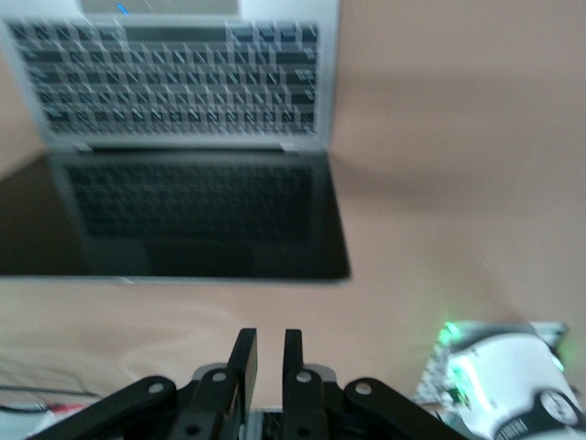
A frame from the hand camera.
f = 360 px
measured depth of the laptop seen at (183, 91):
340 millimeters
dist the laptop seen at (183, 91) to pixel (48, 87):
129 millimeters
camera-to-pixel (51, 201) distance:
283 millimeters
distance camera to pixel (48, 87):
338 millimeters
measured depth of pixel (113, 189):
304 millimeters
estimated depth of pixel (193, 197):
295 millimeters
